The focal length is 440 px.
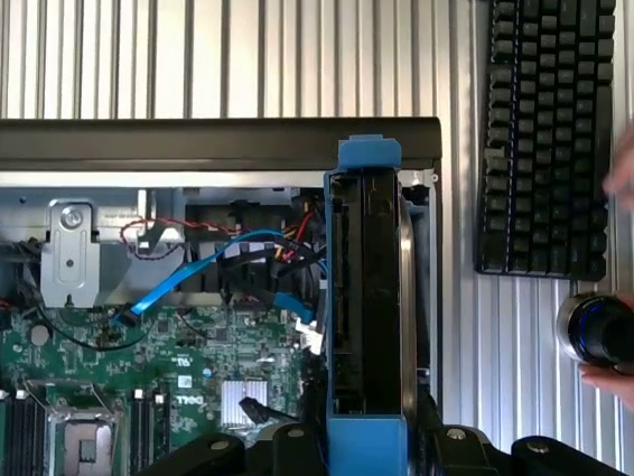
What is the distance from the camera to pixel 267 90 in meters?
0.468

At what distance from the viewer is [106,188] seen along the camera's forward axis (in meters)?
0.303

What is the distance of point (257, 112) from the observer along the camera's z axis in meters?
0.468

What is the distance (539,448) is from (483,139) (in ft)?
1.309

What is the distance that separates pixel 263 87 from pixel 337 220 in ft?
1.258

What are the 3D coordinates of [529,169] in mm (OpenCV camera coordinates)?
(204, -66, 414)

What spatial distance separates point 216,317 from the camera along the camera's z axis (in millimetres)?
442

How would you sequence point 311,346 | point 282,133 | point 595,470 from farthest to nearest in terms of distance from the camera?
point 311,346
point 282,133
point 595,470

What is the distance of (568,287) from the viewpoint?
0.445 metres

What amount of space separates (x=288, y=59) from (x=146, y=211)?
25.3cm

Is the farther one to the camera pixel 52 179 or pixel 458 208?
pixel 458 208

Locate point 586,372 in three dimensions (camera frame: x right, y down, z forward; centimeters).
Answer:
(26.5, 13.2, 42.3)

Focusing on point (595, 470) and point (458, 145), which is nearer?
point (595, 470)

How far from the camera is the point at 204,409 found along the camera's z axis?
44.0cm

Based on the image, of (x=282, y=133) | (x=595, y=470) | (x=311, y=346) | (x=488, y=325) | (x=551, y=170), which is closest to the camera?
(x=595, y=470)

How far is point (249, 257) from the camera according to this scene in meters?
0.328

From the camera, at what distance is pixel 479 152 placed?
44.7 cm

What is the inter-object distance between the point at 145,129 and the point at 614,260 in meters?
0.459

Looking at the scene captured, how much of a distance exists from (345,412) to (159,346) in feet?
1.220

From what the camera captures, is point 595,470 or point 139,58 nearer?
point 595,470

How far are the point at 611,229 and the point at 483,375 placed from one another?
203 mm

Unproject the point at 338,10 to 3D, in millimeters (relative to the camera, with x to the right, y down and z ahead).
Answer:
(24, -244, 466)

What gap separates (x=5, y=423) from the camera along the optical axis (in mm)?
444
